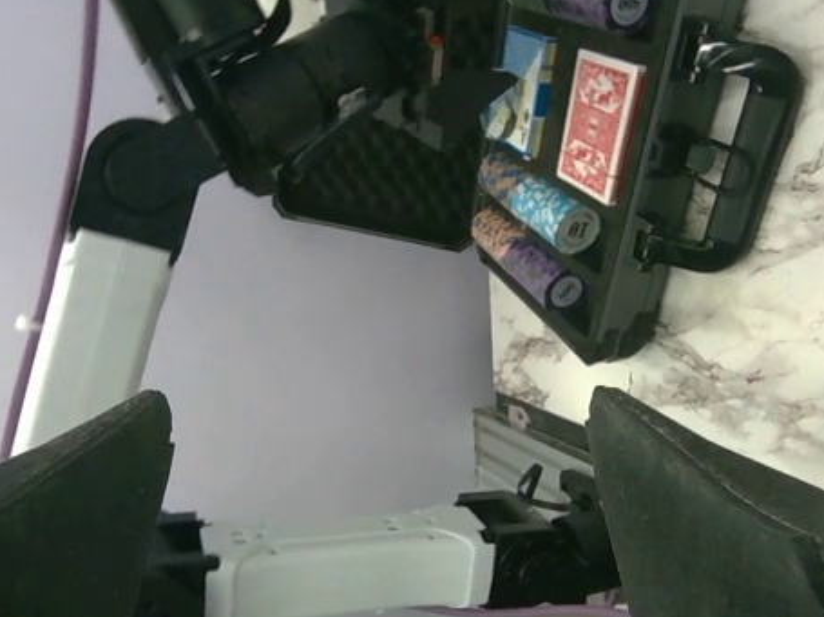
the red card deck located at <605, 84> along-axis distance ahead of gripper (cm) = 33
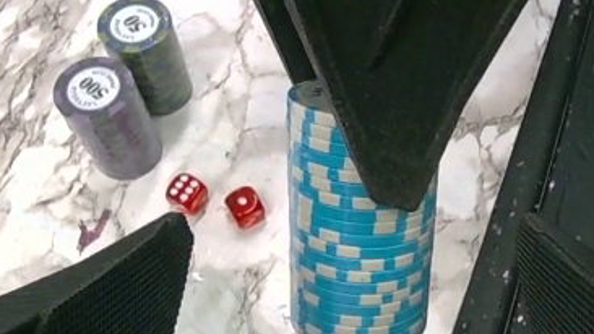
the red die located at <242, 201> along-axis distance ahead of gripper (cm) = 12
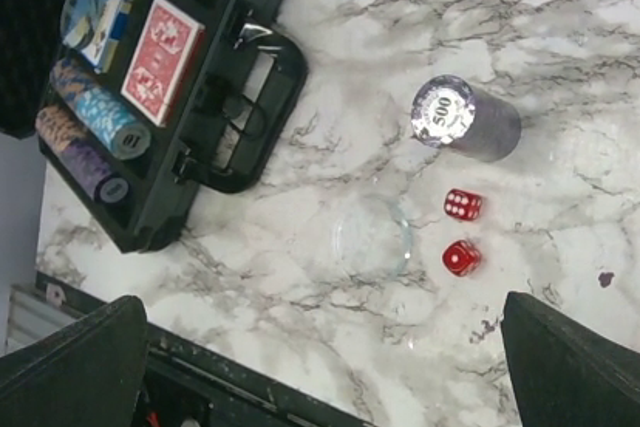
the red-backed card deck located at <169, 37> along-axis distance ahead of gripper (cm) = 36
